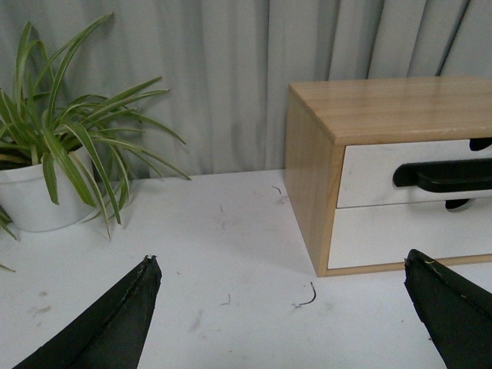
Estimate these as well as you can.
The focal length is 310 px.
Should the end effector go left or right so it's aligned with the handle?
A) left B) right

B) right

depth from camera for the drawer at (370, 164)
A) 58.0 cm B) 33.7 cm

B) 33.7 cm

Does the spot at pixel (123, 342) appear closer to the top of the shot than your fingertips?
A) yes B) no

B) no

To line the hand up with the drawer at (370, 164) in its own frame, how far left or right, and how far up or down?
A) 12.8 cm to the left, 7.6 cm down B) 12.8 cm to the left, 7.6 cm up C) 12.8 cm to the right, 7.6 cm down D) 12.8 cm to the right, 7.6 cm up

C) 12.8 cm to the right, 7.6 cm down

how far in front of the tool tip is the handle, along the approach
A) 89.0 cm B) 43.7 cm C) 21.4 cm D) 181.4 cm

C) 21.4 cm

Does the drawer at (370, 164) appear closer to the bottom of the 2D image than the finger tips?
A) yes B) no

B) no

